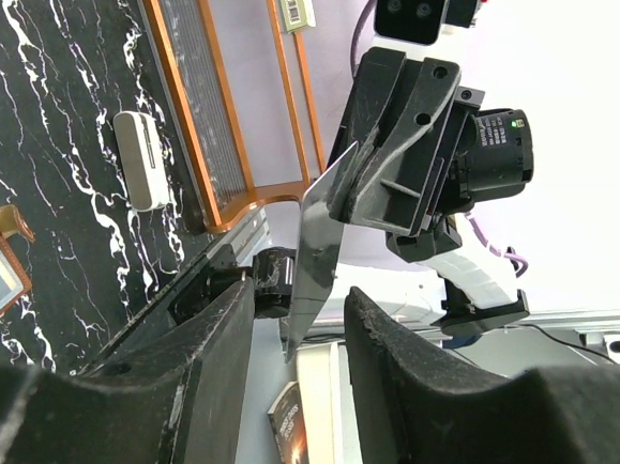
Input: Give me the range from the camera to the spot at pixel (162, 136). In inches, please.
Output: 20.6 inches
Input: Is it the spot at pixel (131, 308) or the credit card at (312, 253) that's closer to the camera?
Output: the credit card at (312, 253)
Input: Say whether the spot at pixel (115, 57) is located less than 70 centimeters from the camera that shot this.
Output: yep
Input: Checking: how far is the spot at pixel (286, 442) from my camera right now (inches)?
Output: 31.5 inches
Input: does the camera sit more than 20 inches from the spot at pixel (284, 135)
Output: yep
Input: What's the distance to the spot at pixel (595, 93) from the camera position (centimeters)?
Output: 66.5 centimeters
